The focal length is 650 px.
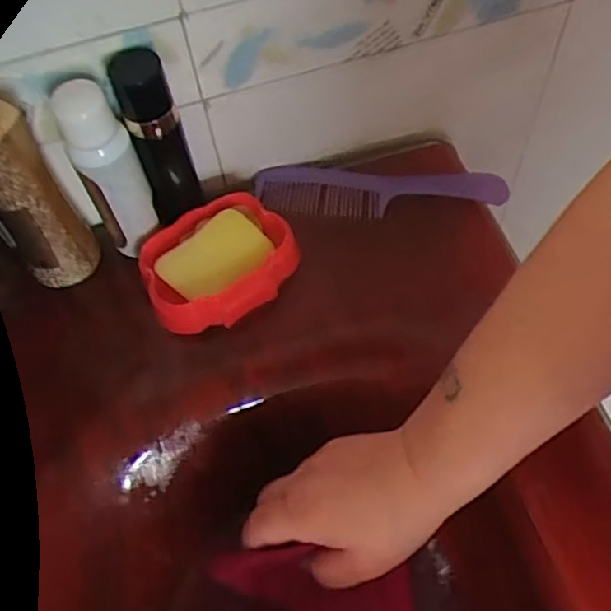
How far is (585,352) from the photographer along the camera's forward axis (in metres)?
0.345

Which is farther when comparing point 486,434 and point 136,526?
point 136,526

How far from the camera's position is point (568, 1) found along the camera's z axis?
1.670 feet

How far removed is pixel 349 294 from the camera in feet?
1.723

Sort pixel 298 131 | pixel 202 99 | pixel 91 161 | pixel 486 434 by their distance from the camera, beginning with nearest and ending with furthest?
pixel 486 434 < pixel 91 161 < pixel 202 99 < pixel 298 131

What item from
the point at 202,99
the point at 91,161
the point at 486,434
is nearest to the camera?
the point at 486,434

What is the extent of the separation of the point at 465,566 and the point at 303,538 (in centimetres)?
13.6

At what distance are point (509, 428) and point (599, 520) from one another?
160 millimetres

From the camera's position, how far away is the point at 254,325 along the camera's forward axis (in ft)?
1.679

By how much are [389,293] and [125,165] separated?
8.74 inches

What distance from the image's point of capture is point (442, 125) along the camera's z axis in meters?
0.587

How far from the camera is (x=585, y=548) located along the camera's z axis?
45.5 cm

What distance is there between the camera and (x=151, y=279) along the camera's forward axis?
19.28 inches

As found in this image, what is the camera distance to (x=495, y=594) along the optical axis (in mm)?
454

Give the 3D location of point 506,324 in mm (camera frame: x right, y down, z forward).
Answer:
(111, 10, 364)

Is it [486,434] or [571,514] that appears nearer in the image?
[486,434]

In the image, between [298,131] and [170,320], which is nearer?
[170,320]

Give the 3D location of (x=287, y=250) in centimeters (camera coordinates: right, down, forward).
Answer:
(-1.4, -4.2, 50.0)

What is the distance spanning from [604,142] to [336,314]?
0.336 m

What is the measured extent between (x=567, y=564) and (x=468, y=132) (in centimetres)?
37.1

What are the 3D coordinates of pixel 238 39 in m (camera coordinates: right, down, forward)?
(-0.046, -0.182, 0.447)

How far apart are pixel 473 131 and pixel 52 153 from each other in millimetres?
364

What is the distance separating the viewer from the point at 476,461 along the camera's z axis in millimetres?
365
